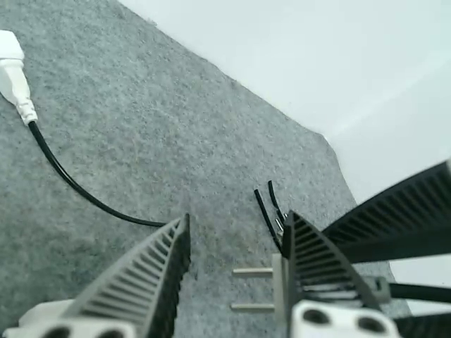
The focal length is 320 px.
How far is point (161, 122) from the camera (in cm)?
24.6
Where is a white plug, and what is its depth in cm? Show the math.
Pixel: (15, 88)
Endpoints: (2, 30), (22, 119)
Apparent size = sqrt((22 - 2)^2 + (119 - 30)^2) = 91 px
Actual size ≈ 5.1 cm
Distance from the camera = focal length * actual size / apparent size = 320 * 5.1 / 91 = 17.9 cm
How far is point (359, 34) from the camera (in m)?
0.459
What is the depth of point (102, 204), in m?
0.183
